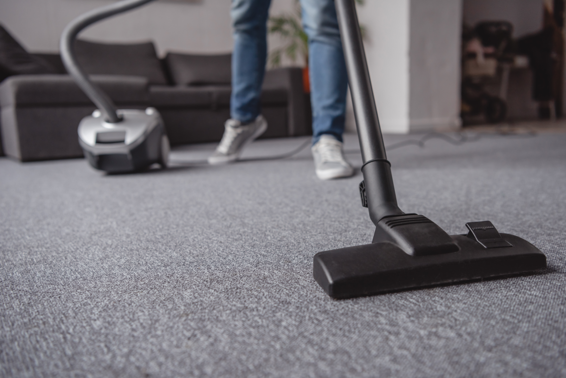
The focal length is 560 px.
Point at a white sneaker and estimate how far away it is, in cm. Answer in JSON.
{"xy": [237, 139], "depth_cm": 171.4}
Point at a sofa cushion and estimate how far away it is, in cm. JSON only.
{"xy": [204, 96], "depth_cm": 264.4}
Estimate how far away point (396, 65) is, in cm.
307.4
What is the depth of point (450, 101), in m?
3.210
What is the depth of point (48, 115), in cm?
206.5
